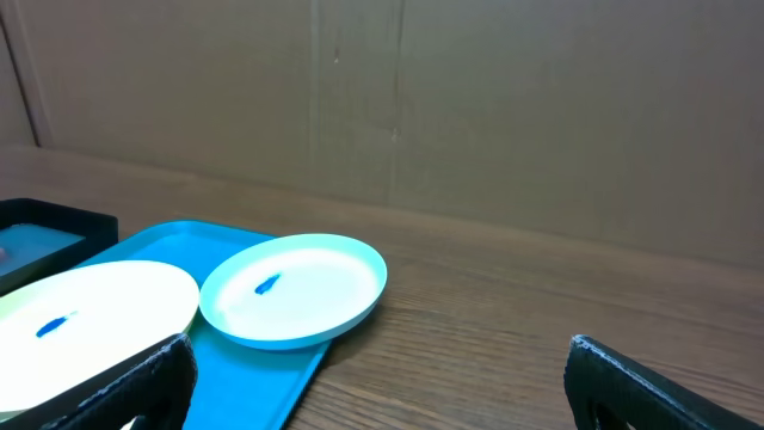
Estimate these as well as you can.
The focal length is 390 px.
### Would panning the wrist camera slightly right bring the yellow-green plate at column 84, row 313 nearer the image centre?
no

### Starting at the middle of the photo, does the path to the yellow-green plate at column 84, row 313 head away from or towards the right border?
away from

